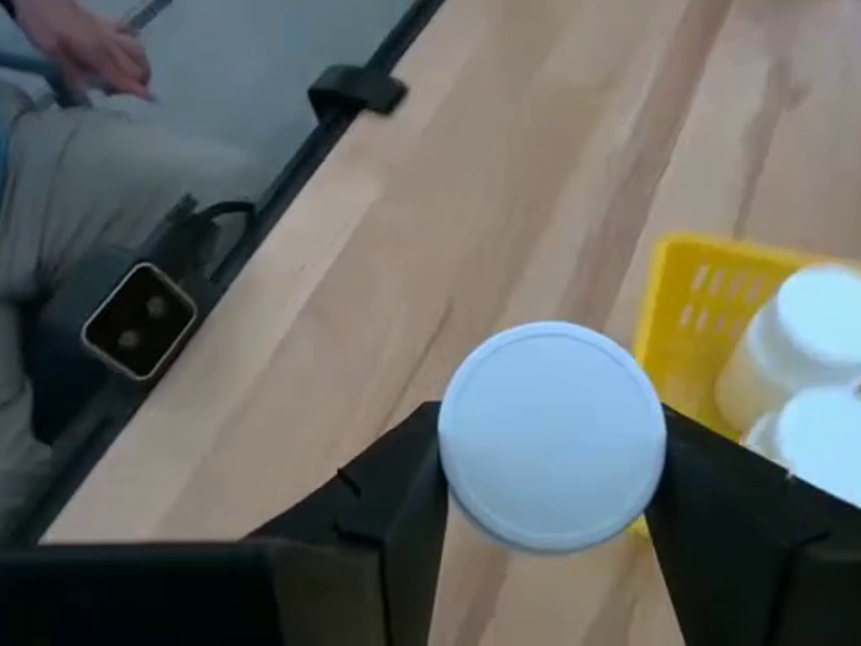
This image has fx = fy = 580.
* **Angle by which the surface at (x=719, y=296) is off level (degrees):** 76
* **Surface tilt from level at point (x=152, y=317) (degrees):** 85
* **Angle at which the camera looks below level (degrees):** 59
